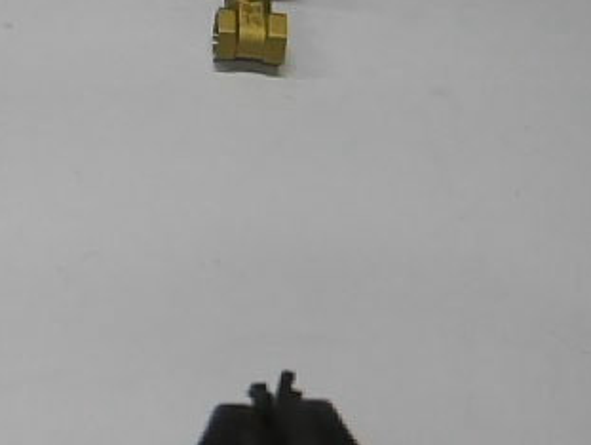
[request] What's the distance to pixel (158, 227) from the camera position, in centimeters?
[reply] 39.1 centimeters
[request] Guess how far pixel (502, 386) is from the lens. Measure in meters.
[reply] 0.372 meters
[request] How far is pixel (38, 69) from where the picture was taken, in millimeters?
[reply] 437 millimeters
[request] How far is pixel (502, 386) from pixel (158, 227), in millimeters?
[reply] 155 millimeters
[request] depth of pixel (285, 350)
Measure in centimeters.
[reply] 36.4 centimeters
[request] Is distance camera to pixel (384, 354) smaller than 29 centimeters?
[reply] No
